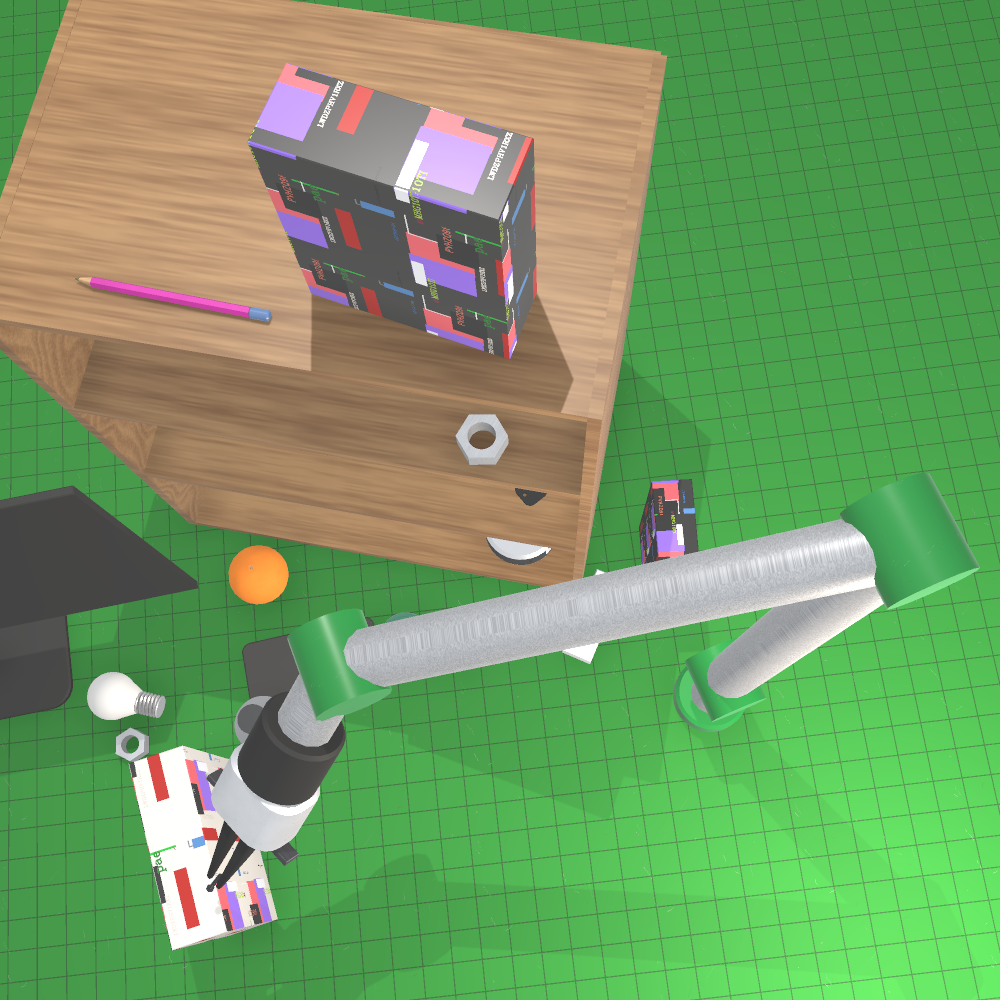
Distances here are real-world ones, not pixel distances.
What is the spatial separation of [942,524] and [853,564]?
0.058 metres

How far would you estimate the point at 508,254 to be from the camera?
714mm

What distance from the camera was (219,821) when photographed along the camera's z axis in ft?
3.895

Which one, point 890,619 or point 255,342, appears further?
point 890,619

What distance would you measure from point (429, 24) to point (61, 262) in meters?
0.335

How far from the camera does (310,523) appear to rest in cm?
141.1

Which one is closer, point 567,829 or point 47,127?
point 47,127

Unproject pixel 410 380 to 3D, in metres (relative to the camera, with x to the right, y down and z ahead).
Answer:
(-0.063, -0.084, 0.842)

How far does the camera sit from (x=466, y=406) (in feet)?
3.408

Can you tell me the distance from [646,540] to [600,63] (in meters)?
0.564

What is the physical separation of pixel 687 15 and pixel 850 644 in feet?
2.837

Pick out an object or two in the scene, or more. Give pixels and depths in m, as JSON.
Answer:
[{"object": "box", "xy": [190, 850], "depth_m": 1.115}]

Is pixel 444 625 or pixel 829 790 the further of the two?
pixel 829 790

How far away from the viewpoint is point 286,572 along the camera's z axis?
1368 mm

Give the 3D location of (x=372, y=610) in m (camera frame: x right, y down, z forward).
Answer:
(-0.148, 0.129, 1.389)

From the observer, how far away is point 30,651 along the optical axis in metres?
1.381

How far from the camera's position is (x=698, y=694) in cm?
126.0

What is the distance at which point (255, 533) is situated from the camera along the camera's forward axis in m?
1.412
